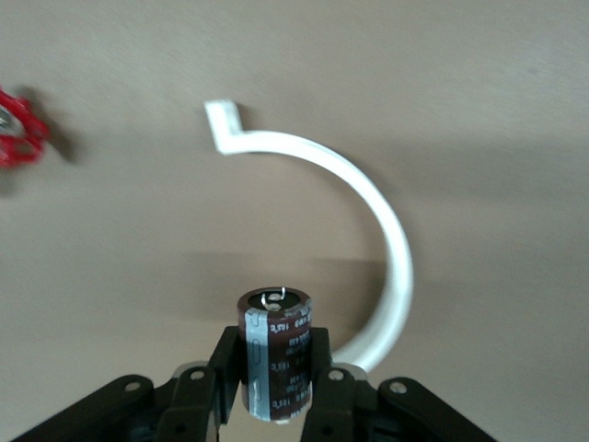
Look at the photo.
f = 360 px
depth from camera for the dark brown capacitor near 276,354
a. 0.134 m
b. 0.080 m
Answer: a
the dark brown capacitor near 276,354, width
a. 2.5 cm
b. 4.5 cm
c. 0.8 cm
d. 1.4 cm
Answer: a
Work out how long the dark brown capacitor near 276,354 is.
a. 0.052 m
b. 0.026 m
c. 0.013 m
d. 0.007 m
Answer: a
